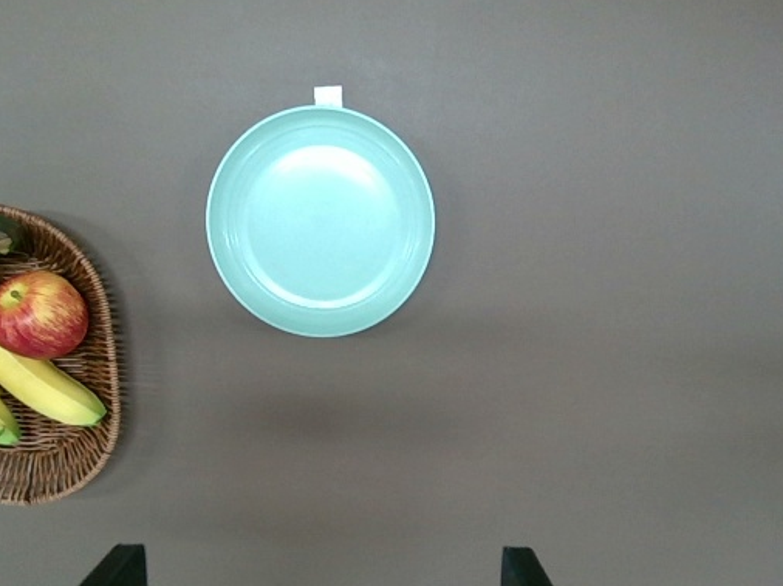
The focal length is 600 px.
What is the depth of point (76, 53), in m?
0.509
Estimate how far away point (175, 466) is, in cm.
59.2
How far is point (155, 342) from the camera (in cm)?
56.4
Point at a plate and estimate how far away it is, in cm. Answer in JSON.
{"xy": [319, 217], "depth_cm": 53.6}
